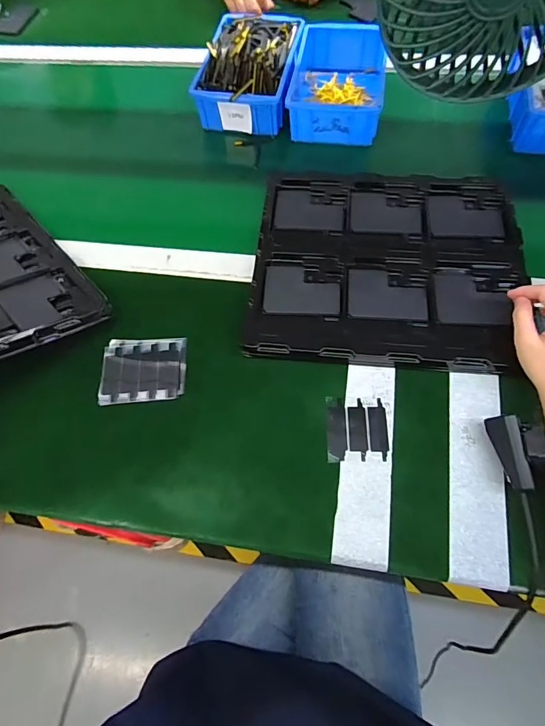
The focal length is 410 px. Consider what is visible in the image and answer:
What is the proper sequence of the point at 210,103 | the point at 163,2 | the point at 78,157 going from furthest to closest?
the point at 78,157, the point at 163,2, the point at 210,103

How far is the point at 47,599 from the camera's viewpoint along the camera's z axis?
3.526 ft

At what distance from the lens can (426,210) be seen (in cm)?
55.3

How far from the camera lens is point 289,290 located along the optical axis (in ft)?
1.645

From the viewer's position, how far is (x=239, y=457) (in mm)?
430

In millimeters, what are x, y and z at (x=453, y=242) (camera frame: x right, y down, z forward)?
(238, -159, 537)

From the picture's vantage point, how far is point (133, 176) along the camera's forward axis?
153.0 cm

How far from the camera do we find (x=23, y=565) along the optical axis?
3.606ft

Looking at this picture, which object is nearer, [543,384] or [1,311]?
[543,384]

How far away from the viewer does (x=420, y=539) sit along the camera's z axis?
392 millimetres

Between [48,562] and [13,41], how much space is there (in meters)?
1.228

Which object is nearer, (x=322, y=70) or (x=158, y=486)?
(x=158, y=486)

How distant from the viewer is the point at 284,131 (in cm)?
65.0

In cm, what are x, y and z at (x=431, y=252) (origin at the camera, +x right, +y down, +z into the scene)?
(19.2, -13.3, 49.4)

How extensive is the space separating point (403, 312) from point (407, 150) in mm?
330

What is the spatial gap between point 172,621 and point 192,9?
141.3cm

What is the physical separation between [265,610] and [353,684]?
136 mm

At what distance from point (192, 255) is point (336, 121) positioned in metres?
0.292

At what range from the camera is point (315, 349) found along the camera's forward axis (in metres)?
0.459

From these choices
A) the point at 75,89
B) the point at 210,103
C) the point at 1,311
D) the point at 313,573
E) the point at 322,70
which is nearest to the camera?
the point at 1,311

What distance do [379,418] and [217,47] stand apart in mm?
614

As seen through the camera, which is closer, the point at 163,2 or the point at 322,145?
the point at 322,145

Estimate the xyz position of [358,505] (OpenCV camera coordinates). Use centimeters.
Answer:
(8.5, 14.1, 40.5)
